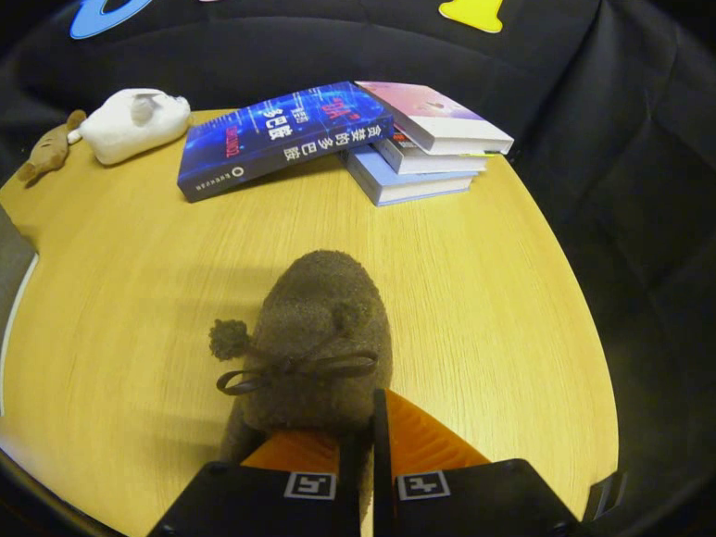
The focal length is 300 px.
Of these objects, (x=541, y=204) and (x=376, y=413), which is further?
(x=541, y=204)

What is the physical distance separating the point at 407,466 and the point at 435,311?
20.3 cm

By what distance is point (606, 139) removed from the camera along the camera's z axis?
0.462 meters

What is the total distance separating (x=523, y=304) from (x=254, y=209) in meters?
0.318

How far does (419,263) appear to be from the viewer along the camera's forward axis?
11.98 inches

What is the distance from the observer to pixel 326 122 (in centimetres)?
31.4

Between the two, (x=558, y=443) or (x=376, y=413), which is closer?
(x=376, y=413)

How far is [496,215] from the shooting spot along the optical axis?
0.376 metres

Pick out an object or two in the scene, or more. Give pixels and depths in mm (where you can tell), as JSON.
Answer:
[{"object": "white plush toy", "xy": [138, 124], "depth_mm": 312}, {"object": "small brown toy", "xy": [46, 150]}, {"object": "blue book", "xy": [278, 140], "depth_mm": 307}, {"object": "wooden table", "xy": [138, 297], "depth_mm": 236}, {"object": "brown fuzzy shoe", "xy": [319, 318], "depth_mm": 154}]

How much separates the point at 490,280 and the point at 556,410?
0.172m

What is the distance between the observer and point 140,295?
23.7 centimetres

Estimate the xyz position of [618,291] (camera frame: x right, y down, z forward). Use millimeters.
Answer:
(567, 54, 482)

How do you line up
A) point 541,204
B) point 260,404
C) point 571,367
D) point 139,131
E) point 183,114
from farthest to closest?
point 541,204
point 183,114
point 139,131
point 571,367
point 260,404

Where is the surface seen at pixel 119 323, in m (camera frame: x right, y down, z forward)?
(-0.226, 0.058, 0.216)

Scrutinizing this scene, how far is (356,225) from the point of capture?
32.8 centimetres

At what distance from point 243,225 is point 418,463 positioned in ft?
0.979

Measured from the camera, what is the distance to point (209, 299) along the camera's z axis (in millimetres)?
249

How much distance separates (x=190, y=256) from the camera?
0.900 feet
